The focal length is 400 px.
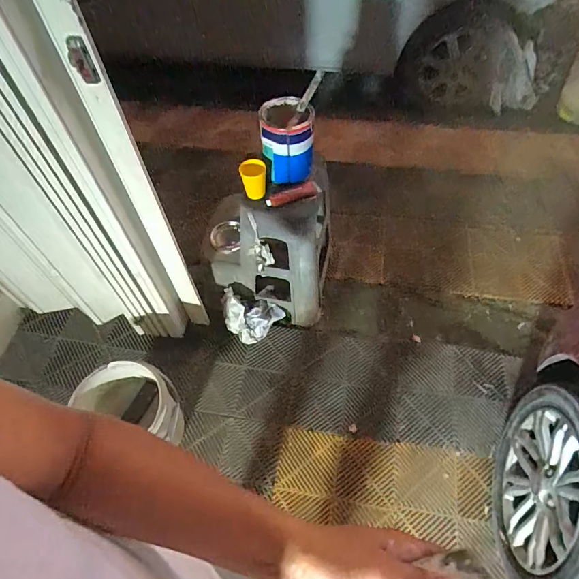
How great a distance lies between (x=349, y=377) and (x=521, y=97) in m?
1.998

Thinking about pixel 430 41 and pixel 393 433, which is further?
pixel 430 41

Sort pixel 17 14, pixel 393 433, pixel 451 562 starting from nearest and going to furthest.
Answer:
pixel 451 562, pixel 17 14, pixel 393 433

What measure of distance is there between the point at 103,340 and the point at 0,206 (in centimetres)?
68.9

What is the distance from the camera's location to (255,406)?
5.007 ft

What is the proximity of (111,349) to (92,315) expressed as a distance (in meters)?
0.157

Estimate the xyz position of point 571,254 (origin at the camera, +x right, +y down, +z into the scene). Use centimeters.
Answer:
(127.3, -15.9, 181.2)

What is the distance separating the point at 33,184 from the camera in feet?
3.210

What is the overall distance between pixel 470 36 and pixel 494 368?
1.733 metres

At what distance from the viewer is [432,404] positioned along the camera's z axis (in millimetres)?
1493

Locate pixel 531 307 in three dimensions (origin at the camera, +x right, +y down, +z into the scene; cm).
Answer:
(100.6, 7.5, 166.6)

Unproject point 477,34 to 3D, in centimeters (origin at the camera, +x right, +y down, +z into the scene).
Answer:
(98.6, -134.0, 210.7)

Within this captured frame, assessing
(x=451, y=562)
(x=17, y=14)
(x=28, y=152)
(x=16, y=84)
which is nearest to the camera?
(x=451, y=562)

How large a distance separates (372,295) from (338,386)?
52.2 cm

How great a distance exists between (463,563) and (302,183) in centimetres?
112.2

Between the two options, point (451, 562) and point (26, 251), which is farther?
point (26, 251)

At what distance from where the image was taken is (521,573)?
1.039m

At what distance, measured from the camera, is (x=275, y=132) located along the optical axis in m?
1.191

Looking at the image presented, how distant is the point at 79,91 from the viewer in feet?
2.603

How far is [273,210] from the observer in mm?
1287

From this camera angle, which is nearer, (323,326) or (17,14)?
(17,14)

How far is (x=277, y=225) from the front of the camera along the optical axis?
4.317 ft

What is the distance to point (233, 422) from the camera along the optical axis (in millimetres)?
1503
